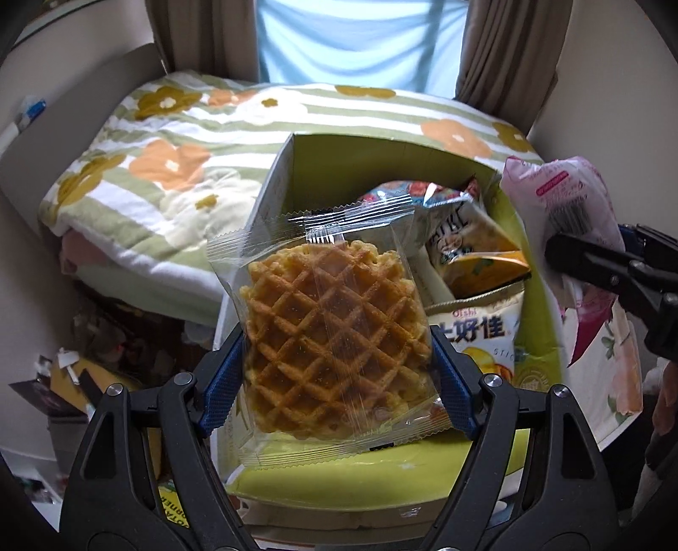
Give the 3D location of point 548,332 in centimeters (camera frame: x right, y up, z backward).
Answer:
(18.6, -6.5, -16.9)

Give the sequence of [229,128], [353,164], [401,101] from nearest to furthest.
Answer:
[353,164] < [229,128] < [401,101]

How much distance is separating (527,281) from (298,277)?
22.4 centimetres

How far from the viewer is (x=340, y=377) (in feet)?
0.301

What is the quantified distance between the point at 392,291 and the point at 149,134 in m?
1.001

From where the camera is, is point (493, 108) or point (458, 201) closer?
point (458, 201)

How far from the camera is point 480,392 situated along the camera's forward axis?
6.5cm

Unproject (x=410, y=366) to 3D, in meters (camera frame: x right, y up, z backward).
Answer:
(0.029, -0.044, -0.097)

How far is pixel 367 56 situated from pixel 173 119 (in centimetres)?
103.0

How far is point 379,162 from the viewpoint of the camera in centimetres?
27.8

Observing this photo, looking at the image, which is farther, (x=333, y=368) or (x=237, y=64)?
(x=237, y=64)

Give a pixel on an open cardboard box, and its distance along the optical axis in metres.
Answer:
[293,170], 0.266 metres

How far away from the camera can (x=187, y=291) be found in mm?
500

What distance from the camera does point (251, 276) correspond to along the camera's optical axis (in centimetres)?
10.6

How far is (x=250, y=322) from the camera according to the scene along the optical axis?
9.7cm

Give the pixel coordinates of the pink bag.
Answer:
[564,204]

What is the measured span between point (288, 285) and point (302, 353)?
27 mm

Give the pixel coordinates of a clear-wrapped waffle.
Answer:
(335,339)

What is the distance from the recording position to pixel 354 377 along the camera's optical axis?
9.2cm

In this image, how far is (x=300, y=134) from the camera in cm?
24.8
